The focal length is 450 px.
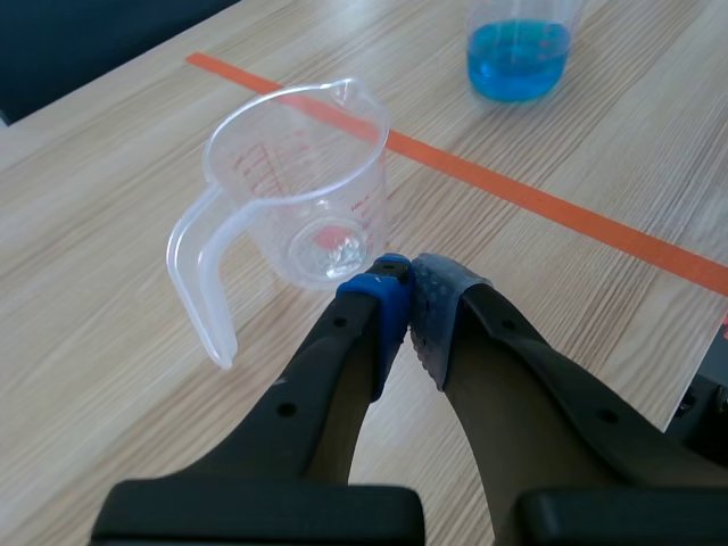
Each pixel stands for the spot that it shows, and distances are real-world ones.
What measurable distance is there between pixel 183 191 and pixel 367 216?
18.8 centimetres

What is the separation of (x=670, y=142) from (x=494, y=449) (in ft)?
1.030

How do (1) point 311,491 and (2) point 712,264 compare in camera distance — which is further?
(2) point 712,264

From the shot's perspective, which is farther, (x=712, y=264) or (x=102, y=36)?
(x=102, y=36)

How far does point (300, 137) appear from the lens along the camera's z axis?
263 millimetres

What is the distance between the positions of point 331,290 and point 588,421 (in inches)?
8.46

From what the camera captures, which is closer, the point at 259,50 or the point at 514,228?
the point at 514,228

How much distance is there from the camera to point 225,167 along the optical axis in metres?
0.233

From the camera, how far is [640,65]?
36.7 cm

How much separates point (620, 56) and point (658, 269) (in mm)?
233

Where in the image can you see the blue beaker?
[520,43]

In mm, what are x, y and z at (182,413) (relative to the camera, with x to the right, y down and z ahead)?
(-99, 70, 237)

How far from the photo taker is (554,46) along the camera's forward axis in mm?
315

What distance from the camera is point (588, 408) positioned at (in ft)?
0.217

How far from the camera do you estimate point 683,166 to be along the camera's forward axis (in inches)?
11.53

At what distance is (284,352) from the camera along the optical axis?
25.1cm

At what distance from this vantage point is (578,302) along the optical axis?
24.4cm

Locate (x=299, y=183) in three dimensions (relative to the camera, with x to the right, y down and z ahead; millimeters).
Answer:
(-44, -62, 286)
